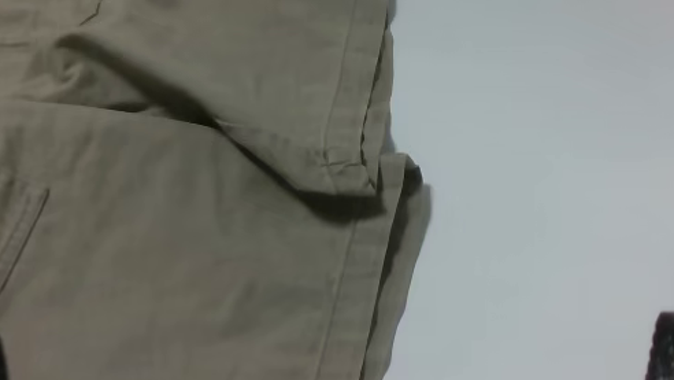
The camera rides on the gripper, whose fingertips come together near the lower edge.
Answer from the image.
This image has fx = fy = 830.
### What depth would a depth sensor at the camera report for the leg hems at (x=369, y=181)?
17.3 in

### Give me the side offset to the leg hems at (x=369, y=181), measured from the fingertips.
1.7 in to the right

